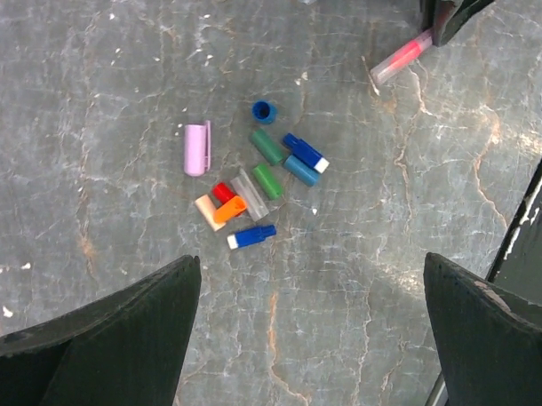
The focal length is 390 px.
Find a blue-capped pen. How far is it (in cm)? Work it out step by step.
Position in the image: (302, 150)
Endpoints: (284, 136), (325, 168)
Size in the image = sqrt((325 - 284)^2 + (168 - 136)^2) = 52 px
True size: about 4.2 cm
Distance = focal length * true size / size in the image = 390 * 4.2 / 52 = 31.5 cm
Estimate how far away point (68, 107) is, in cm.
31.5
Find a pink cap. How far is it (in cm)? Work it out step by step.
Position in the image: (197, 131)
Endpoints: (197, 124), (197, 176)
Size in the image = 176 - 124 = 52 px
True size: about 4.0 cm
Distance = focal length * true size / size in the image = 390 * 4.0 / 52 = 30.0 cm
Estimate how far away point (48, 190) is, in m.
0.324
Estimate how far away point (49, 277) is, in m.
0.334
